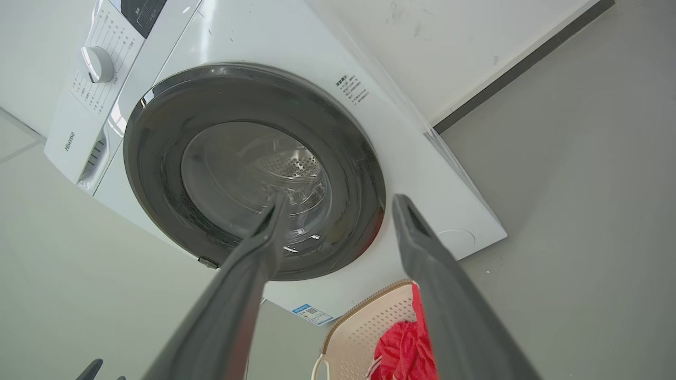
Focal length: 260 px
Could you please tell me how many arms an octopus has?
An octopus has eight arms.
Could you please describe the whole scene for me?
The view is tilted and shows a white front-loading appliance that looks like a washing machine, standing against a pale wall on a grey floor. Beside it is a light-coloured basket with red fabric in it. Two dark gripper fingers reach in from the edge of the view.
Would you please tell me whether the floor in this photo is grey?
Yes, it is grey.
How far would I have to move to get from the point at (152, 262) to the white dial near (99, 65) in a straight line in centimetres?
112
The point at (530, 29) vs the white dial near (99, 65), which is nearer the lens?
white dial near (99, 65)
